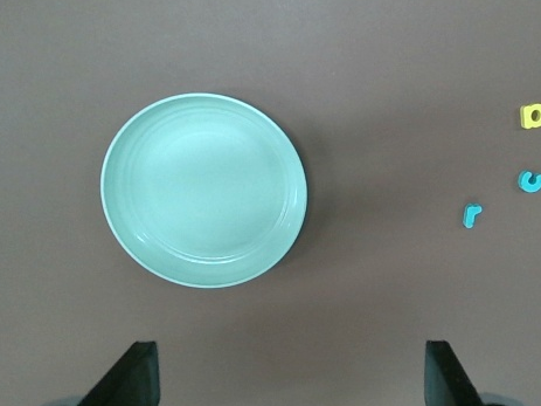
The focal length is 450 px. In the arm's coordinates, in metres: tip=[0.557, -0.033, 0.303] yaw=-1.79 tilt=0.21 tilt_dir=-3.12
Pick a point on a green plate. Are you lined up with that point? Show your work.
Green plate: at (205, 186)
Where the gripper would land: (295, 160)
Offset right in the picture ≈ -0.092 m
Offset up in the picture ≈ -0.029 m
Picture right, in the arm's axes = (cos(yaw), sin(yaw)) = (cos(-1.79), sin(-1.79)) = (-0.217, -0.976)
Picture up, in the arm's axes = (-sin(yaw), cos(yaw)) = (0.976, -0.217)
Move = offset right × picture right + offset up × picture up = -0.092 × (-0.217, -0.976) + (-0.029) × (0.976, -0.217) = (-0.008, 0.096) m
Goal = tip + move = (0.557, -0.033) + (-0.008, 0.096) = (0.549, 0.063) m
Length of the move = √((-0.008)² + 0.096²) = 0.096 m
Lined up (within 0.02 m)? 0.096 ≥ 0.02, so no
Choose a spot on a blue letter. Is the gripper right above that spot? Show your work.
Blue letter: at (529, 180)
Where the gripper would land: (295, 160)
Offset right in the picture ≈ 0.249 m
Offset up in the picture ≈ -0.038 m
Picture right, in the arm's axes = (cos(yaw), sin(yaw)) = (cos(-1.79), sin(-1.79)) = (-0.217, -0.976)
Picture up, in the arm's axes = (-sin(yaw), cos(yaw)) = (0.976, -0.217)
Move = offset right × picture right + offset up × picture up = 0.249 × (-0.217, -0.976) + (-0.038) × (0.976, -0.217) = (-0.091, -0.235) m
Goal = tip + move = (0.557, -0.033) + (-0.091, -0.235) = (0.466, -0.268) m
Length of the move = √((-0.091)² + (-0.235)²) = 0.252 m
Lined up (within 0.02 m)? 0.252 ≥ 0.02, so no
